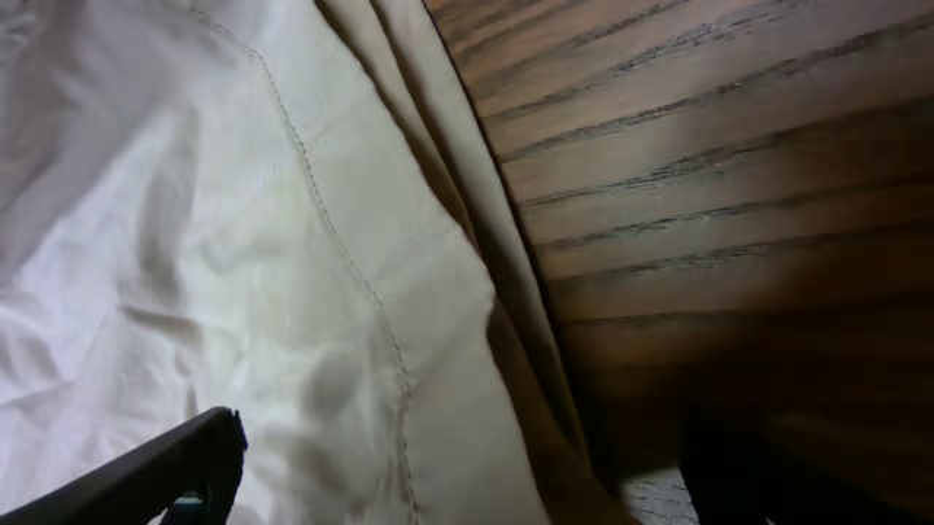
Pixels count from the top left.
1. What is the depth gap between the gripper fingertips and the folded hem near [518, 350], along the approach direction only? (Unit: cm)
2.2
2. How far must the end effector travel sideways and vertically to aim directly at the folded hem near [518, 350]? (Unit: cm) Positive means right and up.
[1.3, 0.5]
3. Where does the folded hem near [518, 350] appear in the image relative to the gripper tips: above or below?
above
